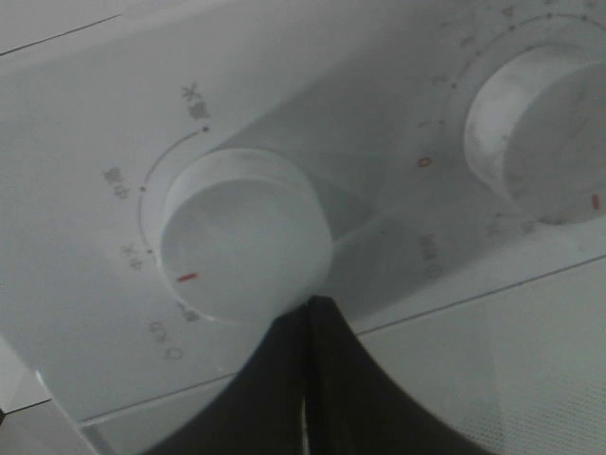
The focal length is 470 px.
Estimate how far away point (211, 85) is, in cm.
10.0
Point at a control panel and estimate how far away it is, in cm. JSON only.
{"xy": [86, 153], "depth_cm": 10.2}
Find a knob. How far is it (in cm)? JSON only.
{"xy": [241, 238], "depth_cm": 9.8}
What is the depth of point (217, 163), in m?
0.10
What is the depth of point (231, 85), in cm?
10.1
